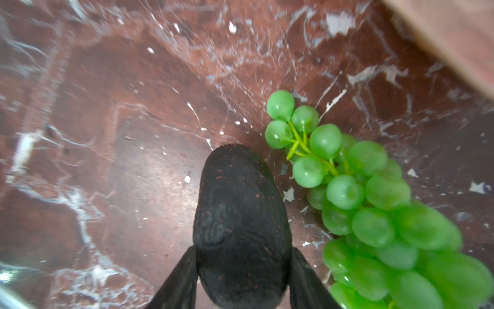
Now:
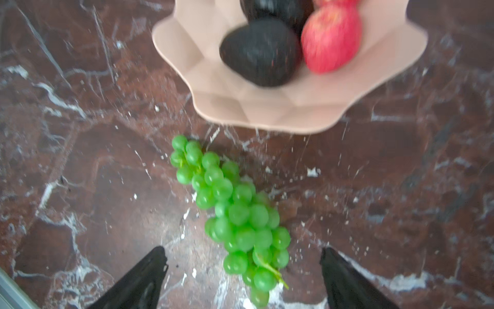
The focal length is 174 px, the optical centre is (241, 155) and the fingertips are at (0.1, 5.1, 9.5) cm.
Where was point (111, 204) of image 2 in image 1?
[146, 186]
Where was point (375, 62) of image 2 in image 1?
out of view
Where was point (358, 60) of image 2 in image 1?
out of view
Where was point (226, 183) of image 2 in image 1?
[434, 220]
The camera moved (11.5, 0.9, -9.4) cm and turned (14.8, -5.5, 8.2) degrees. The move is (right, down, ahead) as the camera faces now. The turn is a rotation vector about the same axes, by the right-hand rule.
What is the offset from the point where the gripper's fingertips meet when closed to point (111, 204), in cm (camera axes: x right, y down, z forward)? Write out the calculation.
Match in image 1: (146, 186)
Lens distortion: small
Without the rotation = (146, 186) rotated by (-14.8, 5.5, -8.2) degrees = (168, 246)
Shift in x = 168 - 111 = 57 px
Pixels from centre = 168 - 241 = -73 px
Depth = (focal length * move right - pixels from centre * move ahead) / shift = (174 * 11.5 - (-73) * (-9.4)) / 57 = (2001 - 686.2) / 57 = 1314.8 / 57 = 23.1 cm
Right of the camera ≈ -17.4 cm
Down from the camera ≈ 6.2 cm
Offset = (right, down, depth) - fingertips = (-17.4, 6.2, 23.1) - (0.1, 5.1, 9.5) = (-17.5, 1.1, 13.6) cm
Is that point where the fingertips would close? no
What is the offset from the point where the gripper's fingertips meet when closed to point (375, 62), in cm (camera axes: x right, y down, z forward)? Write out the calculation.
Match in image 1: out of view, so can't triangulate
Depth ≈ 16.0 cm
Right of the camera ≈ 12.4 cm
Down from the camera ≈ -8.0 cm
Offset = (right, down, depth) - fingertips = (12.4, -8.0, 16.0) - (0.1, 5.1, 9.5) = (12.3, -13.1, 6.5) cm
Is that point where the fingertips would close? no
